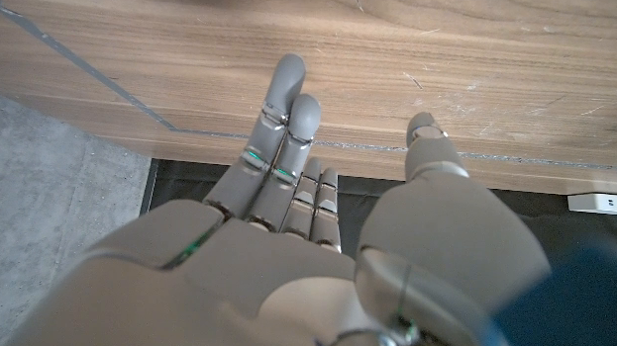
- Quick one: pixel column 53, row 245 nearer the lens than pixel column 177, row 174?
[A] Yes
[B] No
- A
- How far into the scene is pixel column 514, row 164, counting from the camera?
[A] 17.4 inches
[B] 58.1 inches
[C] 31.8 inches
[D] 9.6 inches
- A
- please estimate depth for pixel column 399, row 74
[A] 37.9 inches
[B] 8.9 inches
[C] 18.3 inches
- B
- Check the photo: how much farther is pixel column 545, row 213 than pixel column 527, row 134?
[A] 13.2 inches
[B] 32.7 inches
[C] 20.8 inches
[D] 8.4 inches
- A
